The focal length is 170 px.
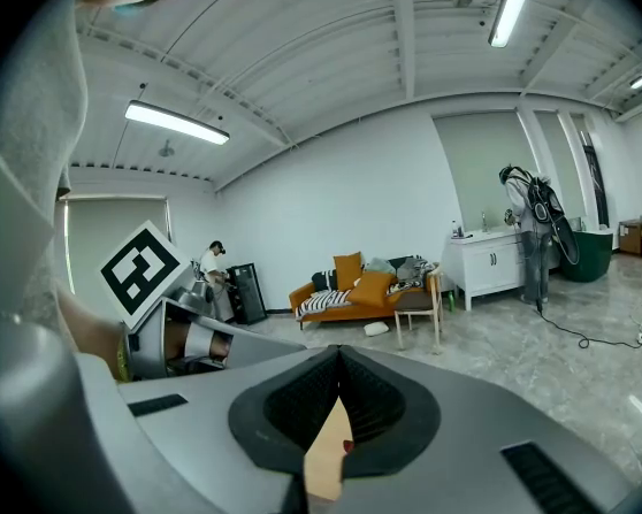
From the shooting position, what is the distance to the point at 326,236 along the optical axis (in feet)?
8.289

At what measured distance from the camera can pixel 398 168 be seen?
78.68 inches

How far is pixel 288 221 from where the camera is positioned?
2759mm

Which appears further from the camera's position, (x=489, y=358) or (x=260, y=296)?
(x=260, y=296)

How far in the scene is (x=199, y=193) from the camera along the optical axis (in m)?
2.991

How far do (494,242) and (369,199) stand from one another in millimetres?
1574

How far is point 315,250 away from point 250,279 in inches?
52.27

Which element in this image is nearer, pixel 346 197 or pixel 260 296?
pixel 346 197

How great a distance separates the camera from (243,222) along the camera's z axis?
3.156m

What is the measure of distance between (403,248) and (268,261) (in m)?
2.198

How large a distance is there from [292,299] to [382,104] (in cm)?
287.3

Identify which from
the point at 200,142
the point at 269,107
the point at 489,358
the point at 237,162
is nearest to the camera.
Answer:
the point at 489,358

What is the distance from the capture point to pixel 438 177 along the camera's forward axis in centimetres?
180.0

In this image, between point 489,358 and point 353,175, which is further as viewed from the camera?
point 353,175

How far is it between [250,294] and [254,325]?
54.4 cm

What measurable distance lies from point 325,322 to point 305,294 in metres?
0.464

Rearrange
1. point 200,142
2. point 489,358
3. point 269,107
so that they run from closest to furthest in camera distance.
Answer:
point 489,358, point 269,107, point 200,142

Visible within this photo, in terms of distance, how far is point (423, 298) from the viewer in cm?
125.4

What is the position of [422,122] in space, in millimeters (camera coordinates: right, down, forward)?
(1324, -1849, 1763)

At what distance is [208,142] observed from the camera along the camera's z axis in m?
2.079

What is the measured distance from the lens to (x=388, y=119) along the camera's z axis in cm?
194.1

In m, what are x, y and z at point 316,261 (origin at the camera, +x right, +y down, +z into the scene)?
(-0.062, 0.071, 2.638)

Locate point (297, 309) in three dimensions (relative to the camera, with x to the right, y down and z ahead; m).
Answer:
(-0.301, 0.660, 2.111)
